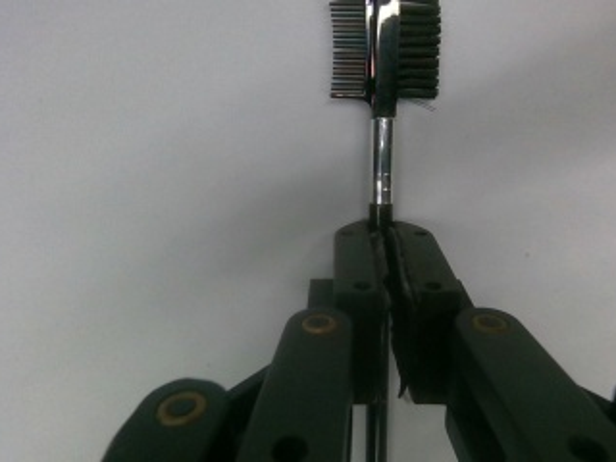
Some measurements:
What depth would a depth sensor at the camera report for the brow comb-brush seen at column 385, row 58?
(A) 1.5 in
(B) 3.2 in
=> (B) 3.2 in
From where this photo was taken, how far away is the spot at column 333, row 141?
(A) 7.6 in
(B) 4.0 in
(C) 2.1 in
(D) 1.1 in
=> (B) 4.0 in
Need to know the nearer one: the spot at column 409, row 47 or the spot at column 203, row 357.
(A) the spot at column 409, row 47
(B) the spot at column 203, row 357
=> (A) the spot at column 409, row 47
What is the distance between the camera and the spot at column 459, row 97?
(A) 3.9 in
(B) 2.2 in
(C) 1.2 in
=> (A) 3.9 in
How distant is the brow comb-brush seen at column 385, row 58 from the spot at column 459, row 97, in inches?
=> 1.1 in
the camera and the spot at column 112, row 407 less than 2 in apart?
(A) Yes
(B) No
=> (B) No
